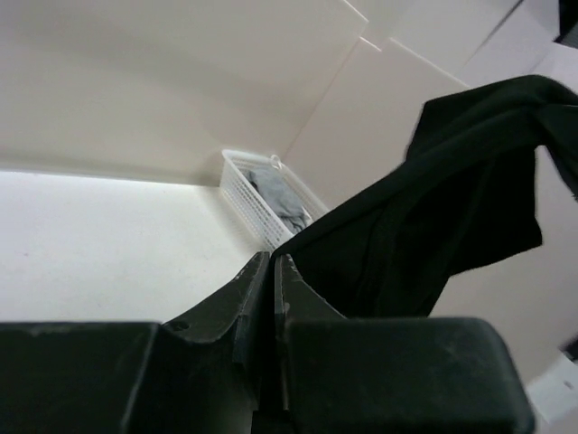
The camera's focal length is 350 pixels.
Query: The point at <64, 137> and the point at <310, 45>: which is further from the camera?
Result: the point at <310, 45>
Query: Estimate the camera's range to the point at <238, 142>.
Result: 93.3 centimetres
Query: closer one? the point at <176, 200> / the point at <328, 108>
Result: the point at <176, 200>
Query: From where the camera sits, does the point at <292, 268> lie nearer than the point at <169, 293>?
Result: yes
